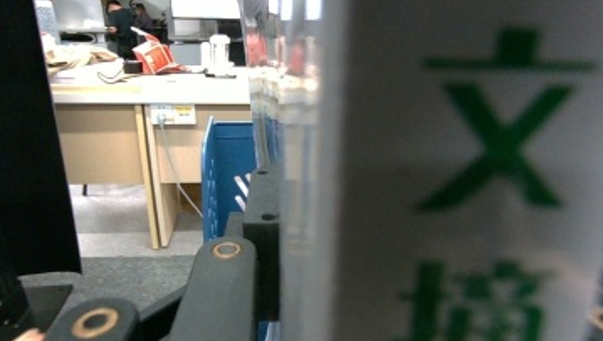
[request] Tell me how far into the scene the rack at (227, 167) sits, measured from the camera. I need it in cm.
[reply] The rack at (227, 167) lies at roughly 31.0 cm from the camera.
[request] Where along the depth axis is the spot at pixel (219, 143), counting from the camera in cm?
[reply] From the look of it, the spot at pixel (219, 143) is 29.9 cm from the camera.
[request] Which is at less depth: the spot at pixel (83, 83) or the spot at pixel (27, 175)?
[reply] From the camera's viewpoint, the closer of the spot at pixel (83, 83) and the spot at pixel (27, 175) is the spot at pixel (27, 175).
